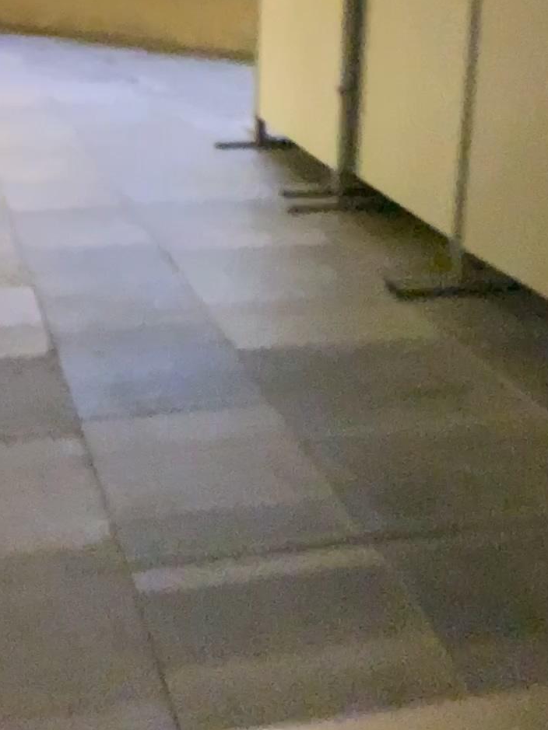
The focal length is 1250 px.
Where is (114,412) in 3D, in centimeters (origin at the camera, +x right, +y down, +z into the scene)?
(-36, 11, 284)

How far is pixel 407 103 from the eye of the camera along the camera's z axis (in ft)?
13.4

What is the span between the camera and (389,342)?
333 cm

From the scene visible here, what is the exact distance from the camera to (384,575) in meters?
2.21

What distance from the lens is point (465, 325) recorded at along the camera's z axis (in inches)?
138

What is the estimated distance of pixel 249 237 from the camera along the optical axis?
167 inches

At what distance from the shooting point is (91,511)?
2.40 m

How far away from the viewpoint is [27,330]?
333 cm

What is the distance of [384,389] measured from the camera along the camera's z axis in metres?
3.03

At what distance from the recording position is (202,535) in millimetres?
2333

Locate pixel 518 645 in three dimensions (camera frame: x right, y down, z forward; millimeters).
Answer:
(385, 442, 2012)
